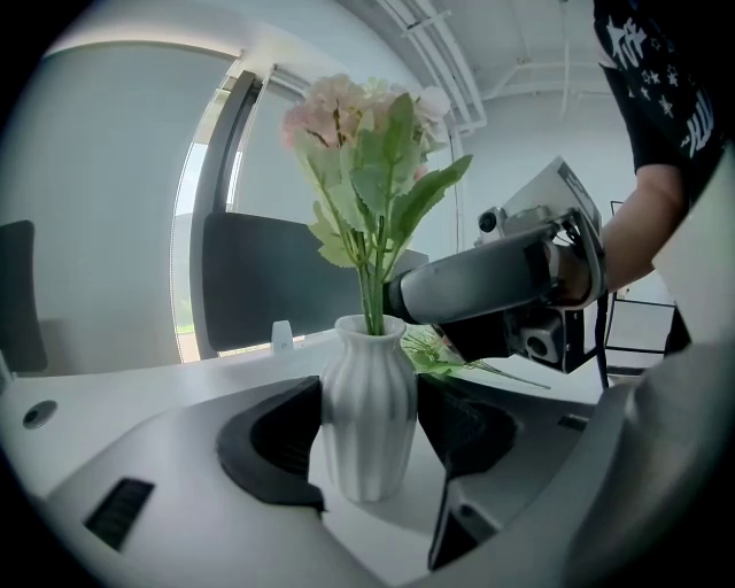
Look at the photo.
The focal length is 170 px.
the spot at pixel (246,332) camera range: 27.2 centimeters
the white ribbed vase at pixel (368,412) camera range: 6.5 centimeters
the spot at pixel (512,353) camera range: 12.3 centimeters
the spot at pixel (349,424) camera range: 6.8 centimeters
